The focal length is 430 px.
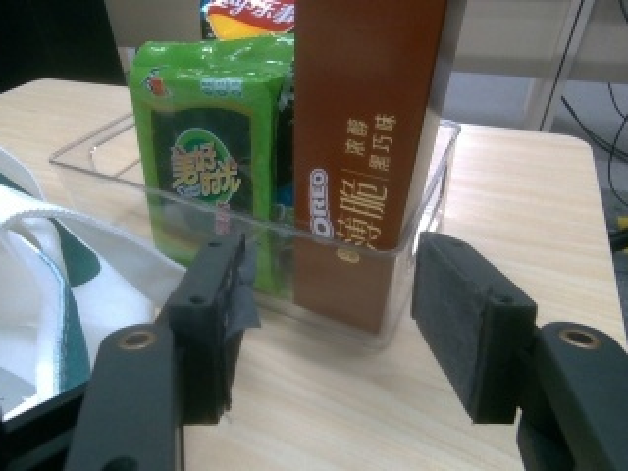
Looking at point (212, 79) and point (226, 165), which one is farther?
point (226, 165)

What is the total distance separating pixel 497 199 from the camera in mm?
372

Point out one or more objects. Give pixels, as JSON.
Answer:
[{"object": "clear tray", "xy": [411, 252]}]

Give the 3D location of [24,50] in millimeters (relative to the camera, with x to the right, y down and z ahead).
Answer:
(-905, -581, 1280)

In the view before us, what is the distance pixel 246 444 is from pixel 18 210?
0.152 m

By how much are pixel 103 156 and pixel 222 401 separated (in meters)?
0.342

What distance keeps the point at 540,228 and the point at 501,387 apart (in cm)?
30.0

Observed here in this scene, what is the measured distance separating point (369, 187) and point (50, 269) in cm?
12.6

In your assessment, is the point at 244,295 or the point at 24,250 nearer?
the point at 244,295

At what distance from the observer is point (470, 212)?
14.13 inches

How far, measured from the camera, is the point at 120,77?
137.6 centimetres

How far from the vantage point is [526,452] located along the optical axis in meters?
0.070

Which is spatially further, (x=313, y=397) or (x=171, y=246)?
(x=171, y=246)

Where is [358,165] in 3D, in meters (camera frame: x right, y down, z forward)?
(0.019, -0.030, 0.185)

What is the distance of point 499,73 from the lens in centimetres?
146.2

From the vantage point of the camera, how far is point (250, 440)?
8.47 inches

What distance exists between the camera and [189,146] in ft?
0.849

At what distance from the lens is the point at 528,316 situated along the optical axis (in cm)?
7.2
